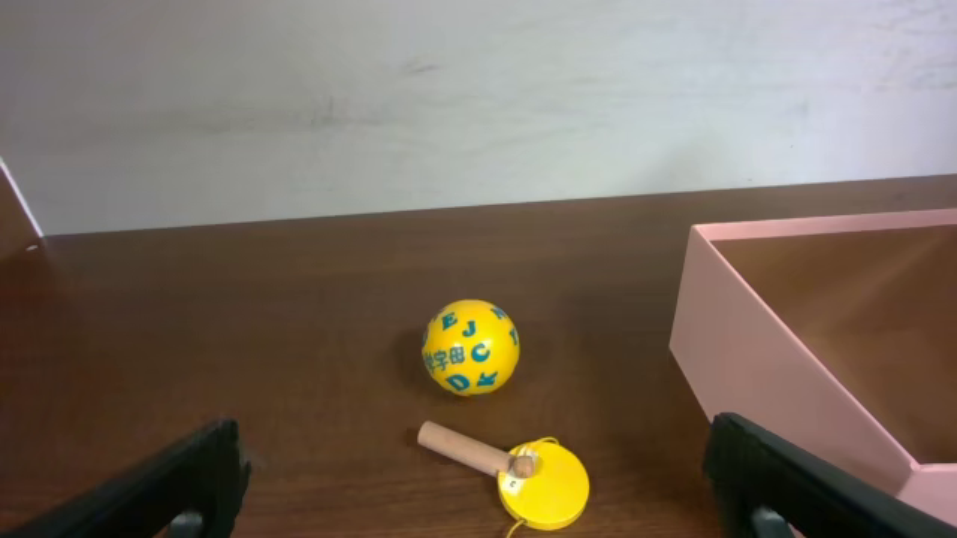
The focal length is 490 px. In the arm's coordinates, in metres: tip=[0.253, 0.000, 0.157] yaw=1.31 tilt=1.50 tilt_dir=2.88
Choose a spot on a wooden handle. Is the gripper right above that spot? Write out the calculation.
Wooden handle: at (467, 449)
Going straight down, the gripper lands: below the image
Offset right in the image ≈ -0.015 m
Offset up in the image ≈ 0.125 m
Image right, in the arm's axes = (cos(yaw), sin(yaw)) = (cos(1.31), sin(1.31)) = (0.258, 0.966)
Image up, in the arm's axes = (-sin(yaw), cos(yaw)) = (-0.966, 0.258)
Move = offset right · image right + offset up · image up = -0.015 · (0.258, 0.966) + 0.125 · (-0.966, 0.258) = (-0.125, 0.018) m
Target = tip + move = (0.253, 0.000) + (-0.125, 0.018) = (0.128, 0.018) m
Length of the move = √((-0.125)² + 0.018²) = 0.126 m
Lined up (within 0.02 m)? 0.126 ≥ 0.02, so no
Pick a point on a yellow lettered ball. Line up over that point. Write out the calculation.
Yellow lettered ball: at (471, 348)
Going straight down, the gripper lands: below the image
Offset right in the image ≈ -0.012 m
Offset up in the image ≈ 0.184 m
Image right, in the arm's axes = (cos(yaw), sin(yaw)) = (cos(1.31), sin(1.31)) = (0.258, 0.966)
Image up, in the arm's axes = (-sin(yaw), cos(yaw)) = (-0.966, 0.258)
Move = offset right · image right + offset up · image up = -0.012 · (0.258, 0.966) + 0.184 · (-0.966, 0.258) = (-0.181, 0.036) m
Target = tip + move = (0.253, 0.000) + (-0.181, 0.036) = (0.072, 0.036) m
Length of the move = √((-0.181)² + 0.036²) = 0.185 m
Lined up to begin with (within 0.02 m)? 0.185 ≥ 0.02, so no
